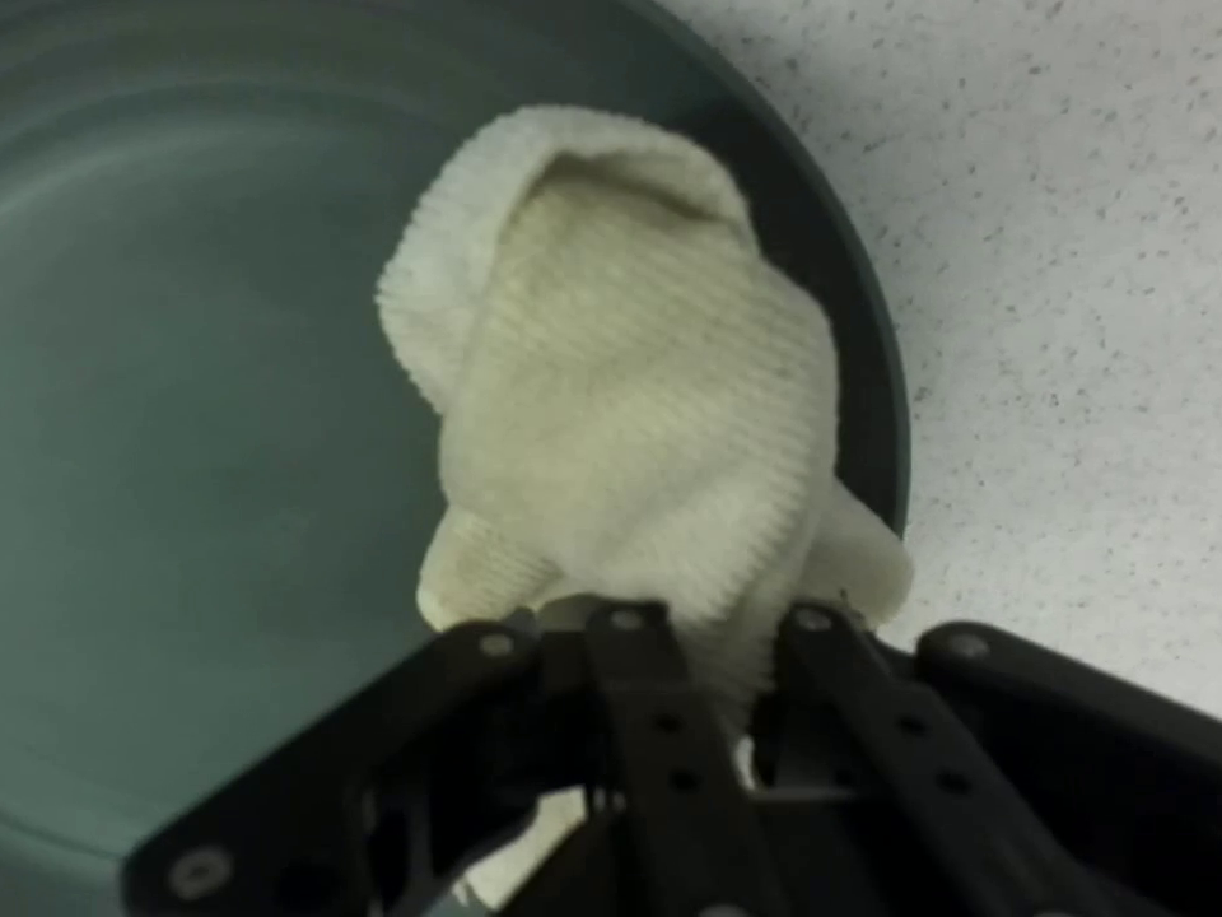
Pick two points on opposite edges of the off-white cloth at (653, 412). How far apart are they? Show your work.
Physical size ≈ 6.4 cm
Edges: (442, 485), (834, 351)
Apparent size = √((834 - 442)² + (485 - 351)²) = 414 px
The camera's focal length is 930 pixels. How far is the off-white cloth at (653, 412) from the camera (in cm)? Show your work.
Distance from the camera = focal length · physical size / apparent size = 930 · 6.4 / 414 = 14.4 cm
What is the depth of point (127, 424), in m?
0.19
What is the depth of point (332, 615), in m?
0.22
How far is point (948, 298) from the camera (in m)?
0.20
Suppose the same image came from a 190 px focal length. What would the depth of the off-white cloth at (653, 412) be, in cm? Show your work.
Distance from the camera = focal length · physical size / apparent size = 190 · 6.4 / 414 = 2.9 cm
